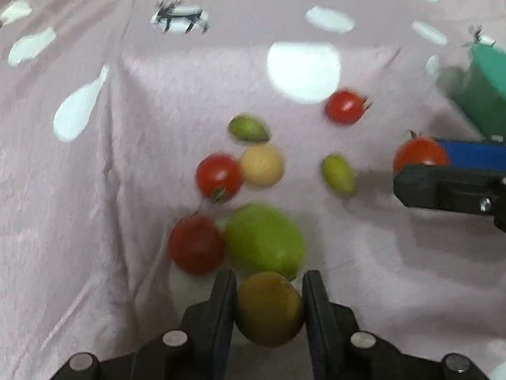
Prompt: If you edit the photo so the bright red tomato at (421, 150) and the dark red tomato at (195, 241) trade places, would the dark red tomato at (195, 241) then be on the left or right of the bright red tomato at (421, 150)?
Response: Right.

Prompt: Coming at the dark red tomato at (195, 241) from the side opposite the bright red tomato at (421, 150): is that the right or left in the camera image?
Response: Left.

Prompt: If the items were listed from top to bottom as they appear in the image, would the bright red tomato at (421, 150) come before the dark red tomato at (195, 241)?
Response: Yes.

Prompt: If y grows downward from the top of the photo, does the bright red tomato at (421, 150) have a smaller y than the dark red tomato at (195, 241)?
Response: Yes.

